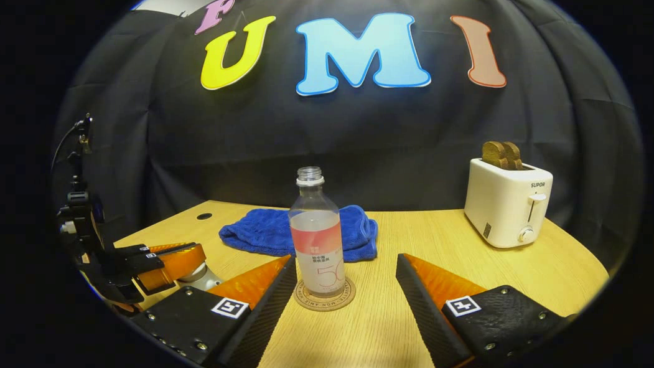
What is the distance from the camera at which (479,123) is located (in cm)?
36.2

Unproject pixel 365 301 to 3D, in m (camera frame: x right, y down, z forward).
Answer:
(0.045, 0.173, 0.214)

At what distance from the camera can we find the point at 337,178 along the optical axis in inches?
20.42

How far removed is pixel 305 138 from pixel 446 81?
0.399 metres

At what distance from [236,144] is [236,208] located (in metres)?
0.239

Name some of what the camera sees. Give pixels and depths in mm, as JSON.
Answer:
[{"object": "teapot", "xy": [193, 273], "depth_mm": 171}, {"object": "round coaster", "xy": [327, 302], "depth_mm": 213}, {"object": "wooden table", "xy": [443, 244], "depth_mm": 309}]

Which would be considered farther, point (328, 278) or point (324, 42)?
point (324, 42)

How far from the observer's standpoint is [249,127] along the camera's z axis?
0.544 meters

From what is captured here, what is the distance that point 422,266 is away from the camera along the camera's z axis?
115mm

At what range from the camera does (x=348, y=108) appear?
45.0 cm

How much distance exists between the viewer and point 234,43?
0.464 metres

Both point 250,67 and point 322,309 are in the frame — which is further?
point 250,67

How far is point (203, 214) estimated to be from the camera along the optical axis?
577mm

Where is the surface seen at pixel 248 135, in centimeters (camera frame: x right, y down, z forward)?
(-23.9, -16.2, 55.3)

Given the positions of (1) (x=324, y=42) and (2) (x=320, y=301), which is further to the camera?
(1) (x=324, y=42)

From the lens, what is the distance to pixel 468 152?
396 millimetres

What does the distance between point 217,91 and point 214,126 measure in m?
0.136

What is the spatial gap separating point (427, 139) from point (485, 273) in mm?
354
